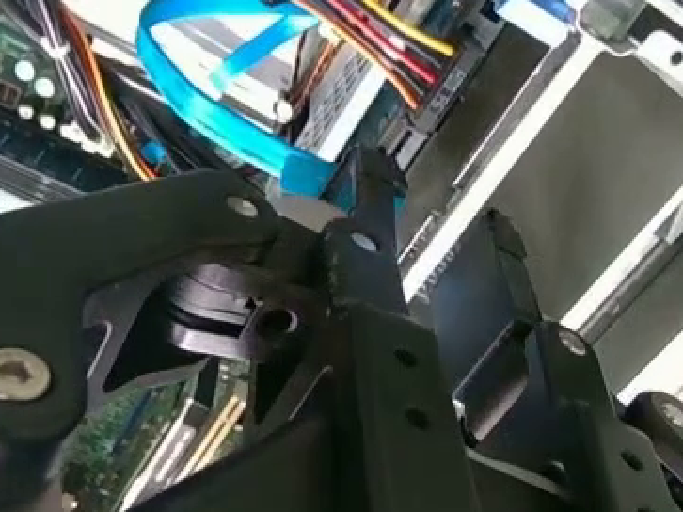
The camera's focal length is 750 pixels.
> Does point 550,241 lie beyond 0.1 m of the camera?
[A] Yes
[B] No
[A] Yes
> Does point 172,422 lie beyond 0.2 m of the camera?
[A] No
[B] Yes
[B] Yes
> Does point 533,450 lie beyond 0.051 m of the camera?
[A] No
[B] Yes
[B] Yes
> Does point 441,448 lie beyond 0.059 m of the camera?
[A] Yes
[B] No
[A] Yes
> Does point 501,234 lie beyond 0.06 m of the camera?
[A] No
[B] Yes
[B] Yes
